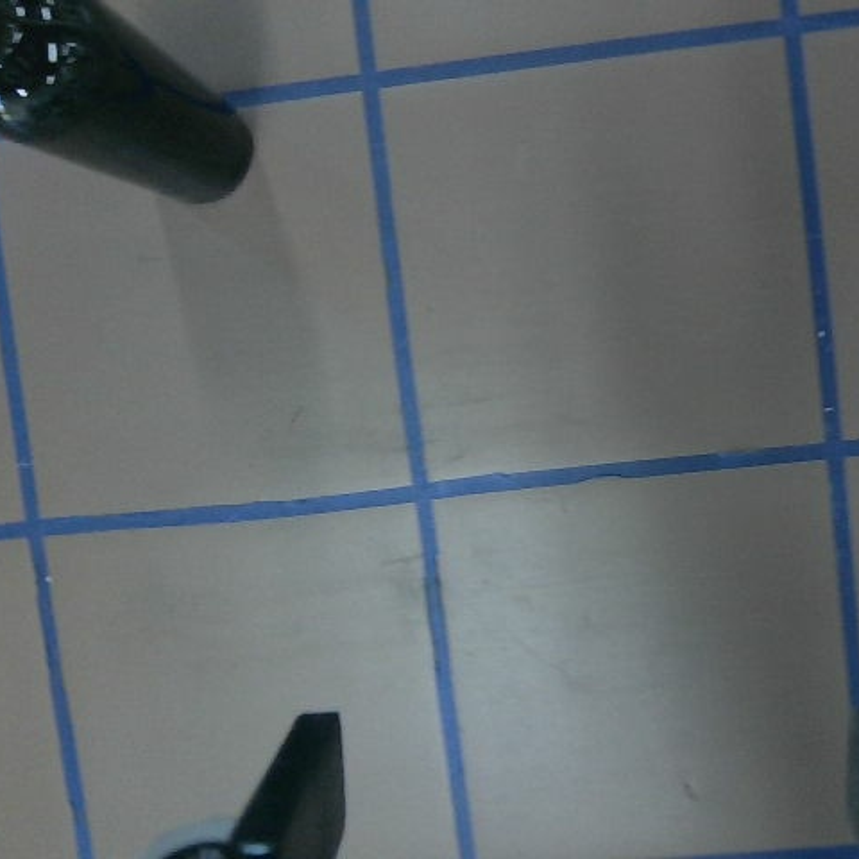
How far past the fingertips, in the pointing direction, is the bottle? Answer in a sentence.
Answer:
It's 18 centimetres.
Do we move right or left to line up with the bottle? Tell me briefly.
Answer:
Left, no doubt.
